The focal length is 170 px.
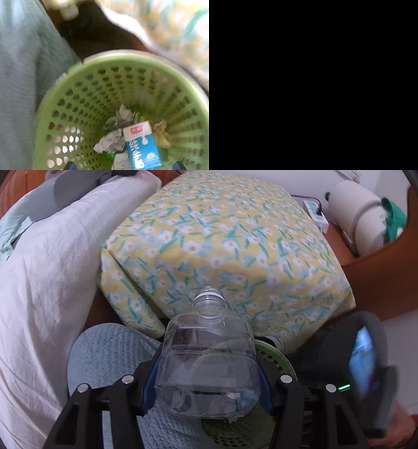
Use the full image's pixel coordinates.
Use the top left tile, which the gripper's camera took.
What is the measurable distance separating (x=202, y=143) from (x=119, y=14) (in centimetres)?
20.0

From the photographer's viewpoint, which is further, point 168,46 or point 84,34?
point 84,34

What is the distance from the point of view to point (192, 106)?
188 mm

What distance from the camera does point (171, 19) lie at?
140 mm

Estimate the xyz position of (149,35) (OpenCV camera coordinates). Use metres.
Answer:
(0.053, -0.063, 0.195)

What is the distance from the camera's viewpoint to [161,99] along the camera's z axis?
277mm

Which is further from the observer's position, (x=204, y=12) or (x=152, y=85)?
(x=152, y=85)

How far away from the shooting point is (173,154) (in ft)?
0.895

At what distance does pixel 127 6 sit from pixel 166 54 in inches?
3.00

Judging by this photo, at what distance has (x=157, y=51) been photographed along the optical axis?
0.213m

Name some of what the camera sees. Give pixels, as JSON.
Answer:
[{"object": "blue milk carton", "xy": [142, 147]}, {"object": "yellow wrapper", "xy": [161, 133]}]

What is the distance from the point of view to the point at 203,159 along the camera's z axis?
163mm

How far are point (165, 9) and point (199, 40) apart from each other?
0.041 metres

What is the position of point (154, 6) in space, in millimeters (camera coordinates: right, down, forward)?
(45, -79, 145)

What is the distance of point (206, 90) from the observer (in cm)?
17.1

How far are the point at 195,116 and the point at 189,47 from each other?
96mm

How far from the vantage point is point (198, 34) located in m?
0.123

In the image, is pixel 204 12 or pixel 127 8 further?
pixel 127 8
